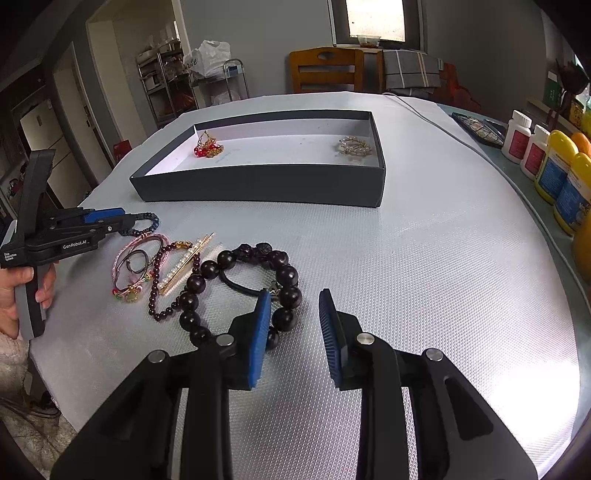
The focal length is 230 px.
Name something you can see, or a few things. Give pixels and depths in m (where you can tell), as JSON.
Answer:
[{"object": "garnet strand", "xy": [157, 295]}, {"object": "dark flat case", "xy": [478, 127]}, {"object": "wooden chair", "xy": [327, 70], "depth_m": 0.970}, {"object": "cable", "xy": [443, 129]}, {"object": "large black bead bracelet", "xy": [222, 281]}, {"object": "dark shallow box", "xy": [259, 188], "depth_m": 0.203}]

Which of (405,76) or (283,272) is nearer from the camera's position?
(283,272)

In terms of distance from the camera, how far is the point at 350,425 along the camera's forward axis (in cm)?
8.6

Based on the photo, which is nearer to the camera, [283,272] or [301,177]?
[283,272]

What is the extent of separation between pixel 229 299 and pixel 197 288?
0.081 feet

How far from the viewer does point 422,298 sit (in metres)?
0.130

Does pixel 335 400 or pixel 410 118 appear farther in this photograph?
pixel 410 118

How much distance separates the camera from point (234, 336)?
0.079 m

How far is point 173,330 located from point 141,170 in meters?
0.225

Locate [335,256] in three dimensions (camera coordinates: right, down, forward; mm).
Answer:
(31, 10, 162)

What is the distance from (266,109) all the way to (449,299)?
1.653 feet

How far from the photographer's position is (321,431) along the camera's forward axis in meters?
0.086

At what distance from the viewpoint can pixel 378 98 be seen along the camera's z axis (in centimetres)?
45.2

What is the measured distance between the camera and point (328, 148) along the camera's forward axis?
0.887 ft

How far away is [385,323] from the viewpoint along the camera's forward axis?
0.405ft

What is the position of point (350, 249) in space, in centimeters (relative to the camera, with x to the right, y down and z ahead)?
(4.3, 0.5, 16.5)

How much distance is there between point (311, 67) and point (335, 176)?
3.991 feet

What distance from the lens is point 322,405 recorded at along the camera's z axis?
97 mm
